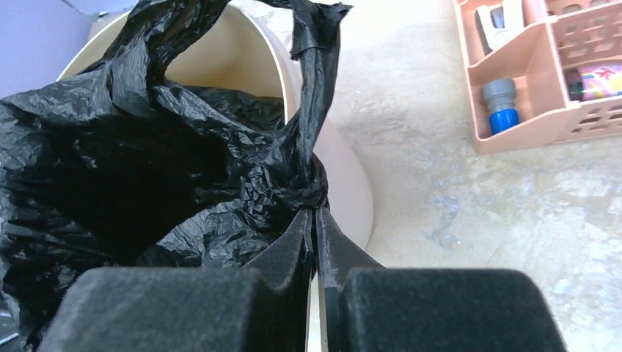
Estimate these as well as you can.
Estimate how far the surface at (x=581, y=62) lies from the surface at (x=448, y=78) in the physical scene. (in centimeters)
12.6 centimeters

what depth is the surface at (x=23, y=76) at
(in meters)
0.639 meters

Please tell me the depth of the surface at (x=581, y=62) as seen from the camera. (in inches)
12.5 inches

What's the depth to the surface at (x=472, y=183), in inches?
13.4 inches

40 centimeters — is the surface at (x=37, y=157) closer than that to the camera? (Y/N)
Y

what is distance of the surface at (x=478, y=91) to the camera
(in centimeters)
34.3 centimeters

